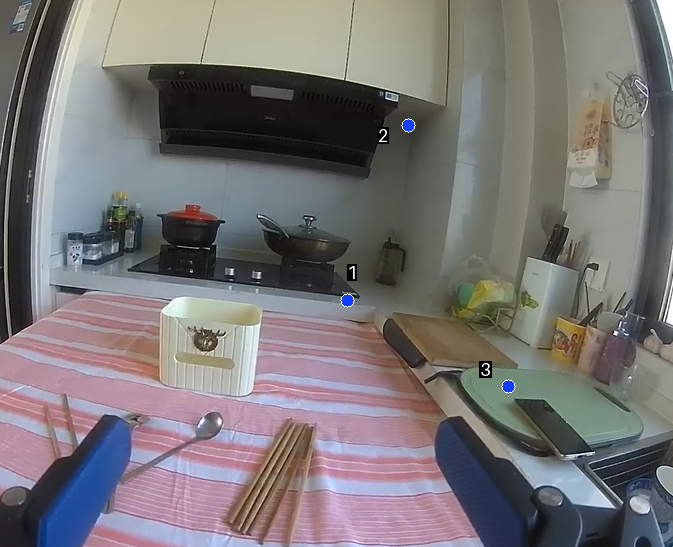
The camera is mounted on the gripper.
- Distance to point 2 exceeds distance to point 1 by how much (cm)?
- 46.6 cm
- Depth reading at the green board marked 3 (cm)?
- 60.5 cm
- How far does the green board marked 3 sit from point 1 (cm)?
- 60.8 cm
